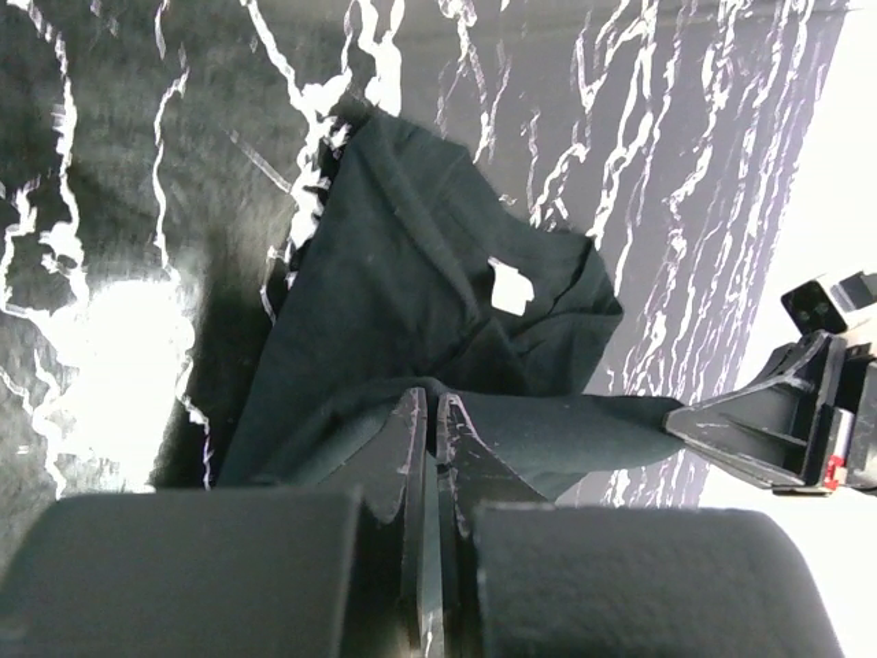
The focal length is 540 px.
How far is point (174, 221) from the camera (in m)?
0.193
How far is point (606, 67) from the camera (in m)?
0.323
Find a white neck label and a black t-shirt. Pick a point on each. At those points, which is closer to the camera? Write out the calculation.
White neck label: at (510, 288), depth ≈ 32.3 cm
Black t-shirt: at (413, 274), depth ≈ 27.1 cm
Compare the depths: 27.1 < 32.3
Closer to the camera: black t-shirt
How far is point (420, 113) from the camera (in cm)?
24.6
